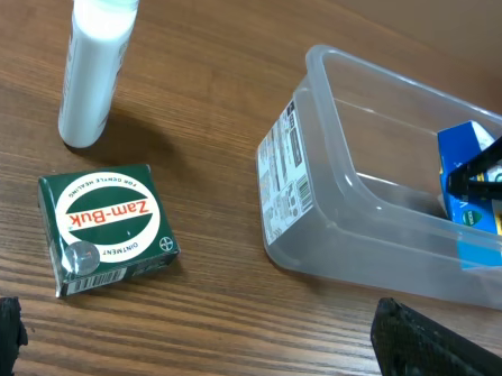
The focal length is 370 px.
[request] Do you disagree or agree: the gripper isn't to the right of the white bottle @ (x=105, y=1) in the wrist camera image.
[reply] disagree
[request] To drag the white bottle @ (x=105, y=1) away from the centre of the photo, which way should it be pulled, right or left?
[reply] left
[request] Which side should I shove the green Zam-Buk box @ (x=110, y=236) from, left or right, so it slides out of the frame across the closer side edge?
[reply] right
